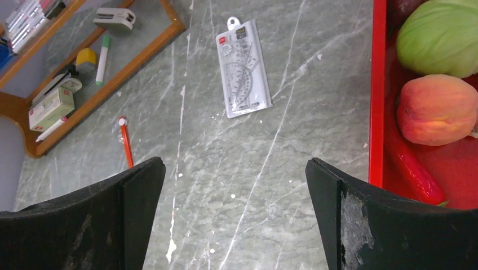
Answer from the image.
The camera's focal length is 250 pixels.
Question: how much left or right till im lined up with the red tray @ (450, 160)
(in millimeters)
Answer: 261 mm to the right

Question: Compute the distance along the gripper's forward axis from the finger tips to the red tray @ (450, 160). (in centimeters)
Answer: 8.7 cm

